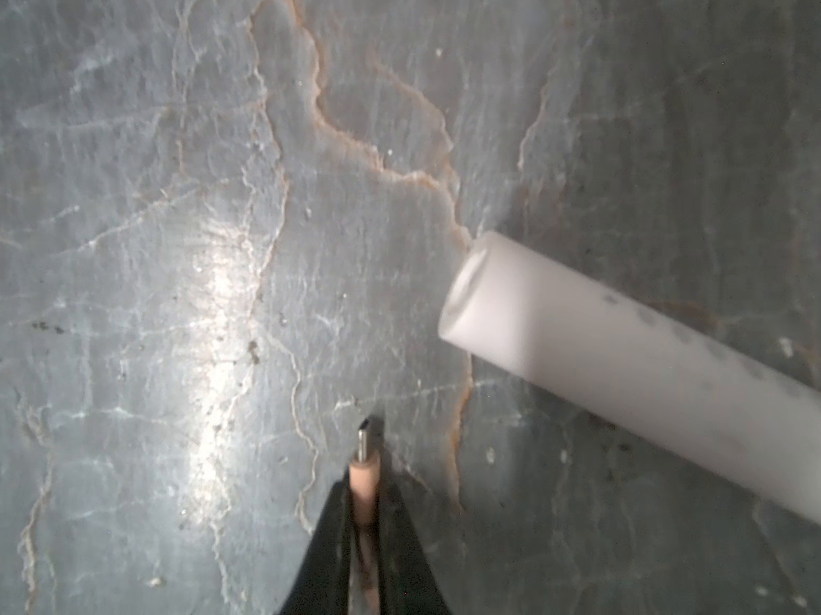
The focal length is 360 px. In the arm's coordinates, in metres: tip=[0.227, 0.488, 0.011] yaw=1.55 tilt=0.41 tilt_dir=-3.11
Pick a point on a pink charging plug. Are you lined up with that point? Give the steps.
Pink charging plug: at (363, 472)
Going straight down, the gripper lands at: (371, 500)
Error right in the image ≈ -0.002 m
Error up in the image ≈ 0.012 m
Image right, in the arm's axes = (cos(yaw), sin(yaw)) = (cos(1.55), sin(1.55)) = (0.021, 1.000)
Image up, in the arm's axes = (-sin(yaw), cos(yaw)) = (-1.000, 0.021)
Move = error right × image right + error up × image up = -0.002 × (0.021, 1.000) + 0.012 × (-1.000, 0.021) = (-0.012, -0.002) m
New position = tip + move = (0.227, 0.488) + (-0.012, -0.002) = (0.215, 0.486) m
Distance to move = √((-0.012)² + (-0.002)²) = 0.012 m
Lined up (within 0.02 m)? 0.012 < 0.02, so yes
